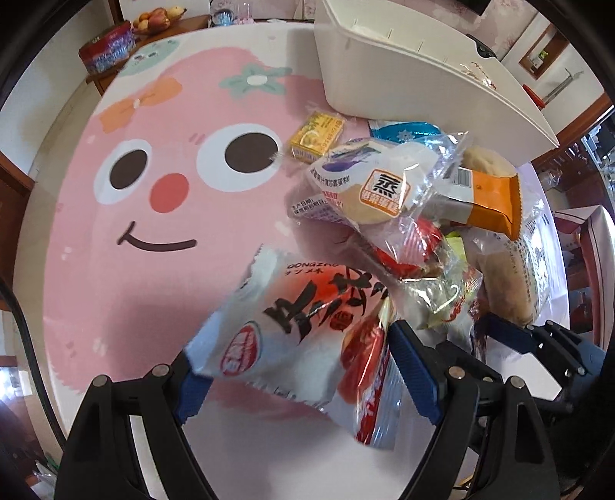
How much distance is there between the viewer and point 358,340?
8.8 cm

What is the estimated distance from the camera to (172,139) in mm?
158

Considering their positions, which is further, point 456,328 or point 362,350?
point 456,328

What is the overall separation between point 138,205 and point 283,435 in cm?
19.1

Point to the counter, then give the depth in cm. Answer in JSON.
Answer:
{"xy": [115, 289], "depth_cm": 12.7}

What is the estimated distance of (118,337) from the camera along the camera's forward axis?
0.394 feet

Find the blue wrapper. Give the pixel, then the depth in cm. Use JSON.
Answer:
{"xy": [403, 133], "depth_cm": 16.3}

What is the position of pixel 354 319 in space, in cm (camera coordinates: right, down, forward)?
(1.9, 2.3, 9.0)

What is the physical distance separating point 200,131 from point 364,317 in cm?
18.6

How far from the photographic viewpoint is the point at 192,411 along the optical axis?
0.218 feet

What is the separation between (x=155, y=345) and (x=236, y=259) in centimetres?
8.1

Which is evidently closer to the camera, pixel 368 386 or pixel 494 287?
pixel 368 386

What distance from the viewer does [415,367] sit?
0.077m

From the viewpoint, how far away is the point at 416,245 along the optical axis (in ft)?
0.362

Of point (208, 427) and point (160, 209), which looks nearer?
point (208, 427)

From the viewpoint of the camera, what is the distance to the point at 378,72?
125mm

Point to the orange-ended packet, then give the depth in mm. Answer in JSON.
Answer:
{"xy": [488, 200], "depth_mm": 120}

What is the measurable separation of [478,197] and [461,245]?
0.128 ft

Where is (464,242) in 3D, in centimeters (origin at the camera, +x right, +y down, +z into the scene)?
(11.9, -1.3, 14.9)

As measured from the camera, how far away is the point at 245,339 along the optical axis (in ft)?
0.262

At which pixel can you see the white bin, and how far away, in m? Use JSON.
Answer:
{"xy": [403, 72], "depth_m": 0.120}

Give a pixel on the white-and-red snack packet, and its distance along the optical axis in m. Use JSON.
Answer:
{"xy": [303, 337], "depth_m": 0.084}
